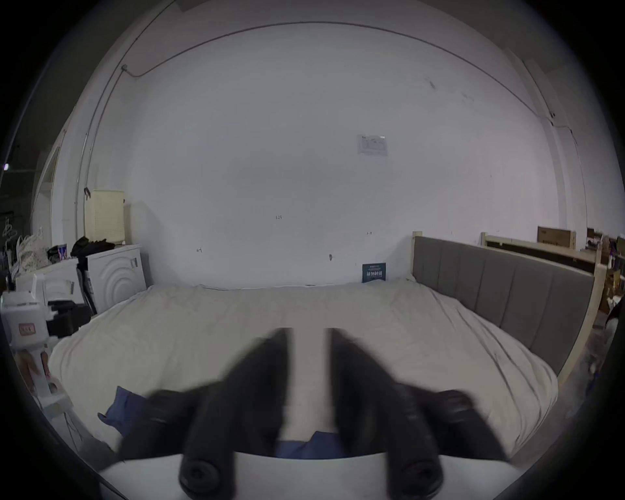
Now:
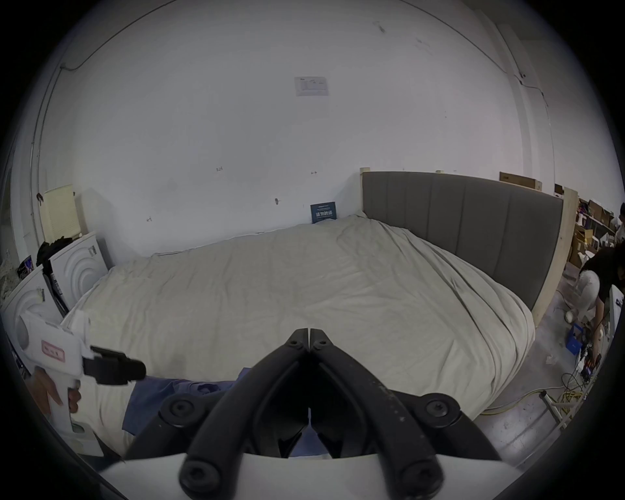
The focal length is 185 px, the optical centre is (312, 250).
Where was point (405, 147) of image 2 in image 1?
[454, 209]
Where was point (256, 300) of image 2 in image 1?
[317, 363]
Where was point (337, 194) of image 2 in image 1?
[389, 256]
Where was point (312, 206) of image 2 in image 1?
[364, 266]
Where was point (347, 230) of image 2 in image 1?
[399, 296]
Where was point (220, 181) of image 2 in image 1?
[278, 229]
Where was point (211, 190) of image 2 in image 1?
[267, 236]
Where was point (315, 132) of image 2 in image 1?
[373, 192]
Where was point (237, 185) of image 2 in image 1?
[294, 236]
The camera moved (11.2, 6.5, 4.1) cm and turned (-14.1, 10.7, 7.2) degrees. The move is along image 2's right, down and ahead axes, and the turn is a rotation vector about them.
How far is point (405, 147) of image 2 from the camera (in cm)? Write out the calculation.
Same point in image 1: (454, 209)
Lens distortion: too large to triangulate
Depth by eye ≈ 121.2 cm
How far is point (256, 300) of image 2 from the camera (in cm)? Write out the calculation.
Same point in image 1: (317, 363)
Lens distortion: too large to triangulate
Depth by eye ≈ 50.1 cm
